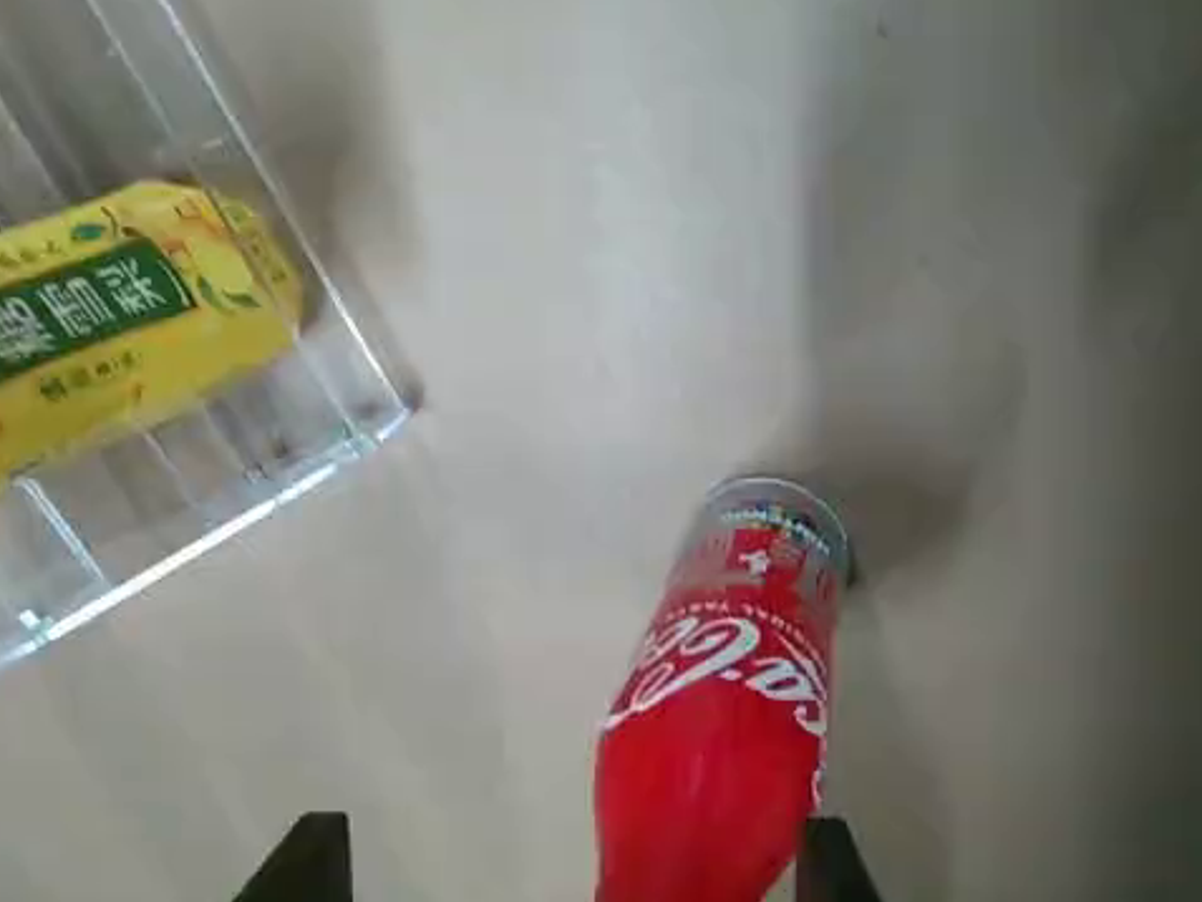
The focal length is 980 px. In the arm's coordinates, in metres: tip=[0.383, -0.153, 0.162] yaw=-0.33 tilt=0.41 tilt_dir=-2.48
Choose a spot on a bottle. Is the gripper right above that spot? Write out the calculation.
Bottle: at (714, 721)
Spot straight below the gripper: (738, 455)
Offset right in the picture ≈ 0.013 m (measured parallel to the ground, though from here the point appears left of the landing spot)
Offset up in the picture ≈ -0.013 m
Picture right, in the arm's axes = (cos(yaw), sin(yaw)) = (cos(-0.33), sin(-0.33)) = (0.946, -0.324)
Picture up, in the arm's axes = (-sin(yaw), cos(yaw)) = (0.324, 0.946)
Move = offset right × picture right + offset up × picture up = 0.013 × (0.946, -0.324) + (-0.013) × (0.324, 0.946) = (0.008, -0.017) m
Target = tip + move = (0.383, -0.153) + (0.008, -0.017) = (0.391, -0.170) m
Length of the move = √(0.008² + (-0.017)²) = 0.019 m
Lined up (within 0.02 m)? 0.019 < 0.02, so yes
